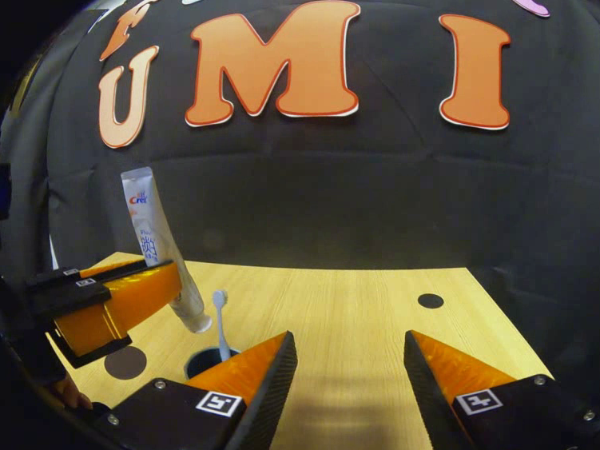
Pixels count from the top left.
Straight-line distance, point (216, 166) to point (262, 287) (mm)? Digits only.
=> 300
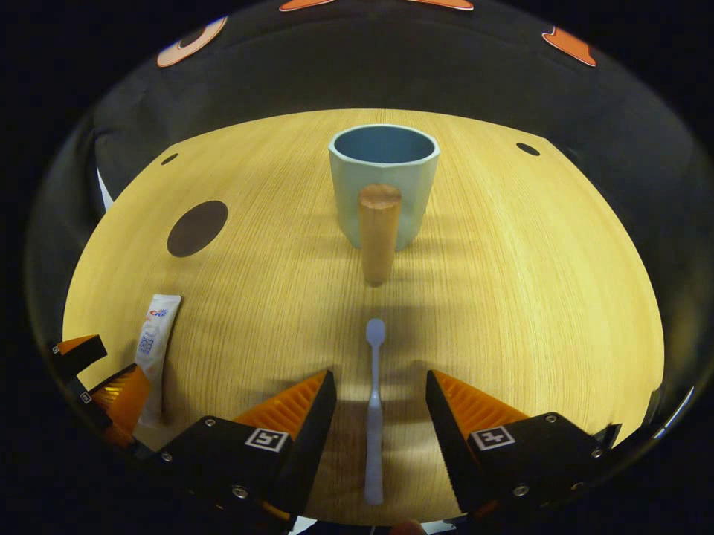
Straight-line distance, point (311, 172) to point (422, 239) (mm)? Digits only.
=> 171
